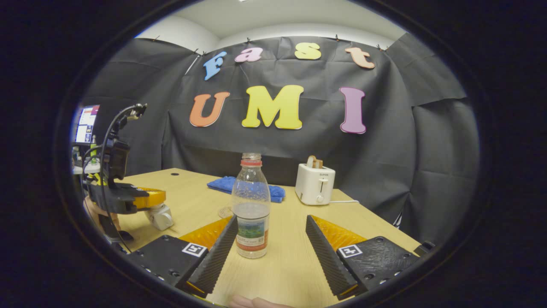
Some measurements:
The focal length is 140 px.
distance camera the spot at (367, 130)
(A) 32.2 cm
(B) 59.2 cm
(B)
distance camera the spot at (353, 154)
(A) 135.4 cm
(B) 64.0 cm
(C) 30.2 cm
(B)
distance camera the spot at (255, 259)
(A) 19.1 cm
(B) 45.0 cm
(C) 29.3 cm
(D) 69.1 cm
(A)
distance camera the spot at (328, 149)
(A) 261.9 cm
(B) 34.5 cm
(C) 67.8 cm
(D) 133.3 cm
(C)
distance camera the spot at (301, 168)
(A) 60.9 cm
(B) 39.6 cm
(A)
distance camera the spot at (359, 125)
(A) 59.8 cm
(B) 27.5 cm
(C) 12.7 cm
(A)
